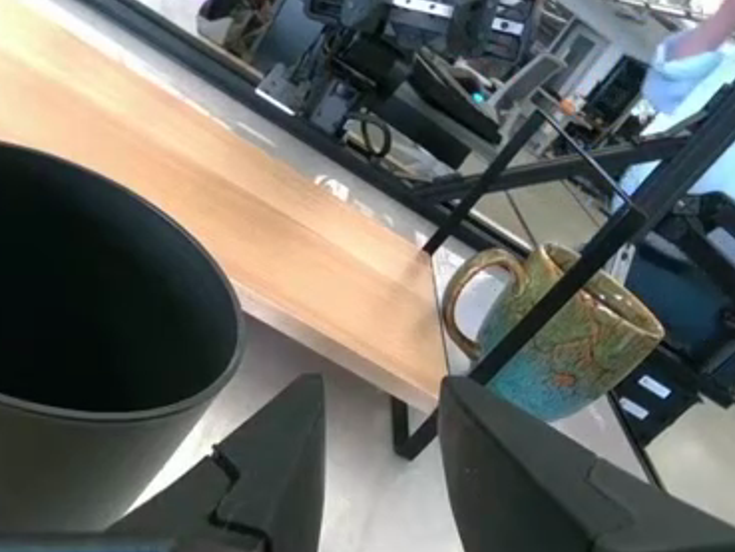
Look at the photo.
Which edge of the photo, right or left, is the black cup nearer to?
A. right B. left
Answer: B.
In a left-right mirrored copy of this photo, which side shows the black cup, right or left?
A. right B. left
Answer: A.
